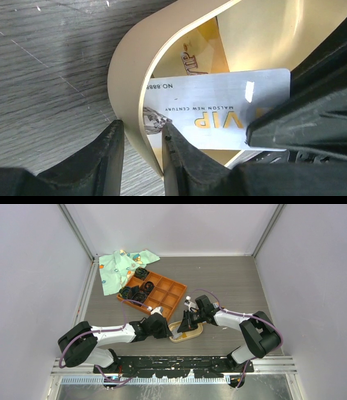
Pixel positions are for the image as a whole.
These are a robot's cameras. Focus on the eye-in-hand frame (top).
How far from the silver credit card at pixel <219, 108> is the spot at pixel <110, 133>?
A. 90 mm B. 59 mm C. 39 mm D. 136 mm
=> B. 59 mm
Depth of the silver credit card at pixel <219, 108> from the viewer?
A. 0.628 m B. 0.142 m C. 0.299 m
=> B. 0.142 m
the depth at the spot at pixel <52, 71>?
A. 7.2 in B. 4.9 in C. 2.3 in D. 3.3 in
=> B. 4.9 in
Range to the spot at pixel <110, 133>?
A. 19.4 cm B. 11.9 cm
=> B. 11.9 cm
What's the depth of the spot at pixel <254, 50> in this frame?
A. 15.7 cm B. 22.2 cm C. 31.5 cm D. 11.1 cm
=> B. 22.2 cm
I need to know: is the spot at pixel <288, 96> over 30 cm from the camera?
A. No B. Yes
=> A. No
